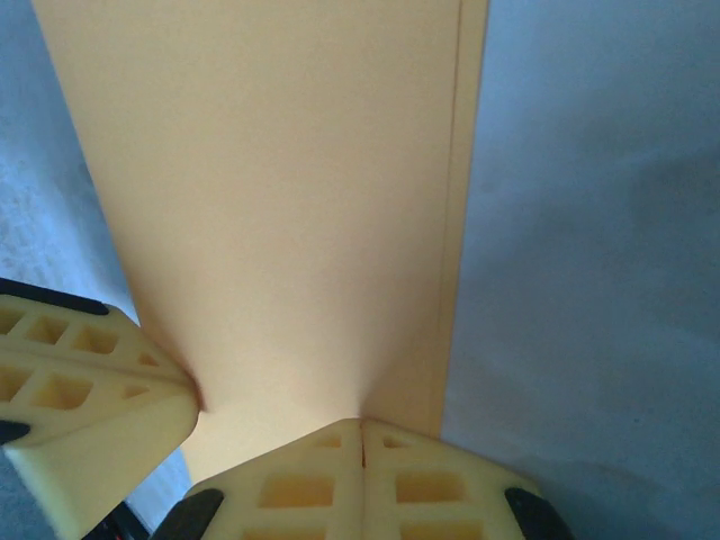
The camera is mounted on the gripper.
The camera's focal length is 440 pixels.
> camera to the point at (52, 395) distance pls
101 millimeters
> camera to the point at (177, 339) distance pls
142 millimeters
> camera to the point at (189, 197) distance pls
107 millimeters
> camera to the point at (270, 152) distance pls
81 millimeters
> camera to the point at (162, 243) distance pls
126 millimeters
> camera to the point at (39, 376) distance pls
100 millimeters
